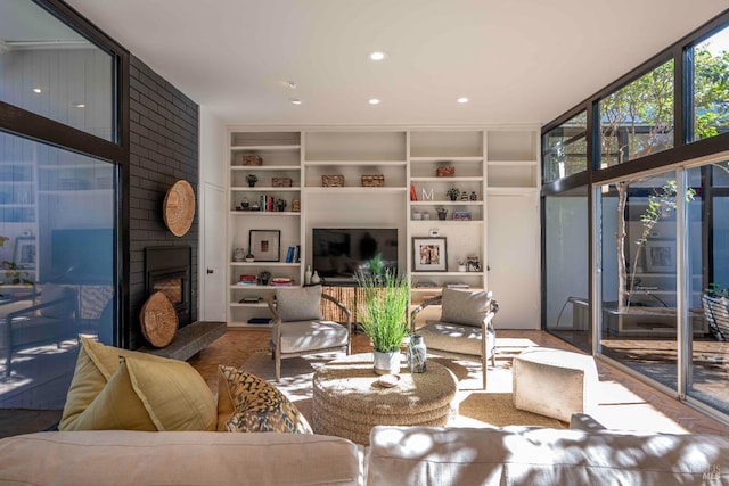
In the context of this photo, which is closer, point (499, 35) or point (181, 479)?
point (181, 479)

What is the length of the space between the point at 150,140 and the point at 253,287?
8.14 ft

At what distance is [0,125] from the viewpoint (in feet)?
7.43

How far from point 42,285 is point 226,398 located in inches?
87.2

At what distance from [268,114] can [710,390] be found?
210 inches

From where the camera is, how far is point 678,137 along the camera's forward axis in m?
3.25

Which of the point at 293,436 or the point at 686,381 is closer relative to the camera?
the point at 293,436

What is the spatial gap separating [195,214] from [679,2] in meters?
4.90

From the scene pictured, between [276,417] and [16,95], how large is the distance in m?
2.62

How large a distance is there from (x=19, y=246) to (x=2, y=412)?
970 millimetres

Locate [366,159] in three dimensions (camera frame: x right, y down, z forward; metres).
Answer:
(0.03, -1.24, 5.95)

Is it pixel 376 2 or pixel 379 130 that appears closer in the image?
pixel 376 2

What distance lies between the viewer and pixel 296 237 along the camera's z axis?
6008 mm

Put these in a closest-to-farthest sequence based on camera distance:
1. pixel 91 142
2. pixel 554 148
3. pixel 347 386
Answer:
pixel 347 386 < pixel 91 142 < pixel 554 148

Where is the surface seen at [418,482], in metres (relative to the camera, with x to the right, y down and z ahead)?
(0.11, 0.49, 0.82)

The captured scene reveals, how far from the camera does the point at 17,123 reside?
2385mm

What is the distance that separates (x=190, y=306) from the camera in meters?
4.70

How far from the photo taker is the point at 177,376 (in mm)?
1209

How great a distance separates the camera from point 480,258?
5.82m

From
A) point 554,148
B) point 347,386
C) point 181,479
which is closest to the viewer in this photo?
point 181,479

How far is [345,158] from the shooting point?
597cm

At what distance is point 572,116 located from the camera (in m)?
4.98

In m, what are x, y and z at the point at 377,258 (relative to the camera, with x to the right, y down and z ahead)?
(0.19, 0.23, 5.70)
